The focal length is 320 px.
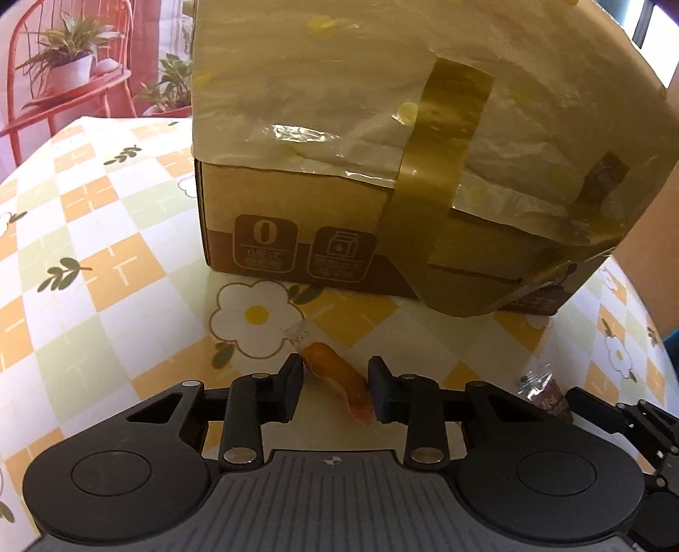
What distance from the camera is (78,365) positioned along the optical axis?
0.131m

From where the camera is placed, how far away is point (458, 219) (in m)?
0.152

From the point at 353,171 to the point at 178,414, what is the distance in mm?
118

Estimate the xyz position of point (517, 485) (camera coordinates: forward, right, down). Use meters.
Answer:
(0.045, 0.035, 0.039)

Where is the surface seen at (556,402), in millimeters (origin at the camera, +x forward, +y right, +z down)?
(182, 163, 87)

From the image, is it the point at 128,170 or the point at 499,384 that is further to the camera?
the point at 128,170

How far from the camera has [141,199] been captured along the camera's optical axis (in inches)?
8.73

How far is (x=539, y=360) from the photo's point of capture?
8.18 inches

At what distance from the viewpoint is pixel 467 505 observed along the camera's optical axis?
0.143ft

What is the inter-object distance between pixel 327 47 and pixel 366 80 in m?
0.020

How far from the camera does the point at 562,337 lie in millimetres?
229

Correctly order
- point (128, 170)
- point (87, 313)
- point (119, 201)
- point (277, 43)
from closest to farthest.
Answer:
point (277, 43)
point (87, 313)
point (119, 201)
point (128, 170)

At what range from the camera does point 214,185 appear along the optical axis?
0.470ft

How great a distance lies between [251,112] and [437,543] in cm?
14.6

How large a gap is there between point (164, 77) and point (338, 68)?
3.482 ft

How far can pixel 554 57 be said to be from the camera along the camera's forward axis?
82mm

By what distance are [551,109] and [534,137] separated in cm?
1.8

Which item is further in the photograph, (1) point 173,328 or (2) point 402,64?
(1) point 173,328

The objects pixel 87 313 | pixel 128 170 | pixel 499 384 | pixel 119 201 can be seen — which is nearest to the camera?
pixel 87 313

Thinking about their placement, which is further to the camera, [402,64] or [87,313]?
[87,313]

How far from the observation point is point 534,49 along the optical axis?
3.22 inches

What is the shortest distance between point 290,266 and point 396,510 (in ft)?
0.518

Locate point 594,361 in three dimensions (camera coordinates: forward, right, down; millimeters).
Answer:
(219, 241, 71)
